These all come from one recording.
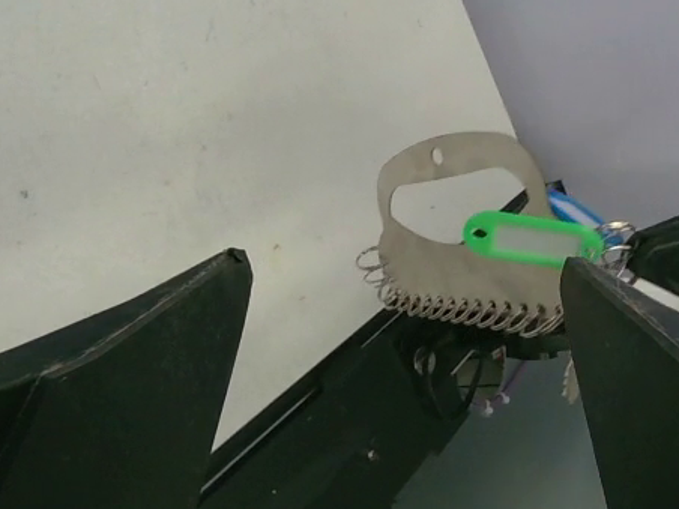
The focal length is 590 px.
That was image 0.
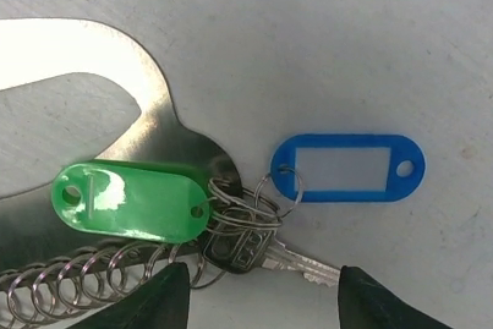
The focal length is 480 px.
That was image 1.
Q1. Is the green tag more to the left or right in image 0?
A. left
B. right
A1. B.

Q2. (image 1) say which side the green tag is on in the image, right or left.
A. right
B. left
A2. B.

